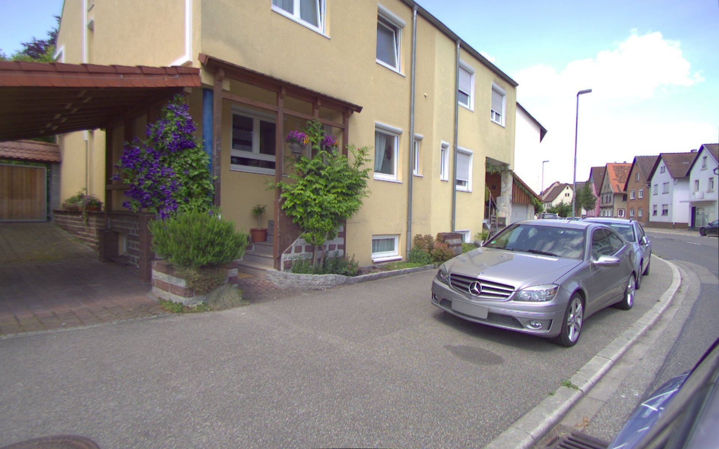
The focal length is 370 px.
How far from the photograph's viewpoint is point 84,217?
31.7ft

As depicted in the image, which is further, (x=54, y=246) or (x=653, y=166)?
(x=653, y=166)

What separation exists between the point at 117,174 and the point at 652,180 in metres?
66.7

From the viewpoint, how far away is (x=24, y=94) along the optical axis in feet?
16.3

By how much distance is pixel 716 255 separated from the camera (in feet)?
49.6

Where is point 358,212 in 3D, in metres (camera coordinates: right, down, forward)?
(0.10, -0.18, 8.61)

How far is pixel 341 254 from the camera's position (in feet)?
24.9

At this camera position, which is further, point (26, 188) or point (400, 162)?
point (26, 188)

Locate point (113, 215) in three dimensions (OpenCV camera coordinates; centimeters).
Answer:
(-543, -10, 835)

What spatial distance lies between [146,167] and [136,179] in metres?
0.21

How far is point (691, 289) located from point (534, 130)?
19.0 m

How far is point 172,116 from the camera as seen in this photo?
5.50 meters

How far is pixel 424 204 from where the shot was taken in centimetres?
1075

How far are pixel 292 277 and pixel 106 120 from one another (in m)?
5.88

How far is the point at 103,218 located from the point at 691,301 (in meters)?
12.3

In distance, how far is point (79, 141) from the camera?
1088 cm

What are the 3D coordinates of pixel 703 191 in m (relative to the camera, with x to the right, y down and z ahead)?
(36.12, -2.91, 38.52)

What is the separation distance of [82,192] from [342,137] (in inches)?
298

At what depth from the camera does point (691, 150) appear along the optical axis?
47.6 m

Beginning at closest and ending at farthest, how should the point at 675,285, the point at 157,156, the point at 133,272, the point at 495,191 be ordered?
the point at 157,156
the point at 133,272
the point at 675,285
the point at 495,191

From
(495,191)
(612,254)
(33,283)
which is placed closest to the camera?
(612,254)

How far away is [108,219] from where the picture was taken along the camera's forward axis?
28.0 ft

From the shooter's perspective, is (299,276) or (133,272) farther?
(133,272)
